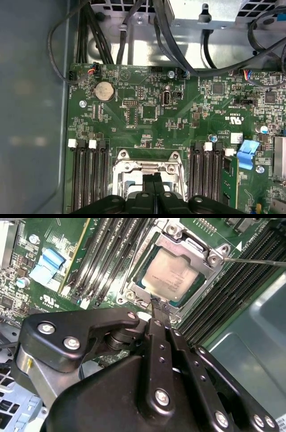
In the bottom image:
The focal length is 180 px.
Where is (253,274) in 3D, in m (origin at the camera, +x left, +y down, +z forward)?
(-0.106, -0.048, 0.167)

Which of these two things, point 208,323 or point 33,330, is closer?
point 33,330

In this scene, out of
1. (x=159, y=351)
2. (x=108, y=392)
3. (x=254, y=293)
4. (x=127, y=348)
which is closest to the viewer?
(x=108, y=392)

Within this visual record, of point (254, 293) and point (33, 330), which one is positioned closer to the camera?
point (33, 330)

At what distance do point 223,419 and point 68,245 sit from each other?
0.561 ft

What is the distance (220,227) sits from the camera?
0.488 ft

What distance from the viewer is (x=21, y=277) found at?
17.3 cm

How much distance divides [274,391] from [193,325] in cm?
9.3

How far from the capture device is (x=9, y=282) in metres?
0.176

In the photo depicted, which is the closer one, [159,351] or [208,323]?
[159,351]

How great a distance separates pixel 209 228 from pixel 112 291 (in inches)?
4.10

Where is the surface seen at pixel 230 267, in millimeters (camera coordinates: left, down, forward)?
(-83, -54, 165)

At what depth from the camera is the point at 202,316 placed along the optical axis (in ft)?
0.628

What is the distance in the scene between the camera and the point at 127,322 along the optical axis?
0.348ft

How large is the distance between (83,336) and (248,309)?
0.178 meters

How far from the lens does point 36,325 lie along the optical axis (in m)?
0.068

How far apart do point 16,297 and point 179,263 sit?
0.555 feet

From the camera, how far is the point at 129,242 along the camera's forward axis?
6.08 inches

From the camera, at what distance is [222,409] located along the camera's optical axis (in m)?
0.070

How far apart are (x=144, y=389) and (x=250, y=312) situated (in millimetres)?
168

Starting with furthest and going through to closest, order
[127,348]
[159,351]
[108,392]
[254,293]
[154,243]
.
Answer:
1. [254,293]
2. [154,243]
3. [127,348]
4. [159,351]
5. [108,392]

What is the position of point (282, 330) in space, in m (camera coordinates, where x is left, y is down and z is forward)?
(-0.118, 0.005, 0.147)

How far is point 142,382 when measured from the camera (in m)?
0.069
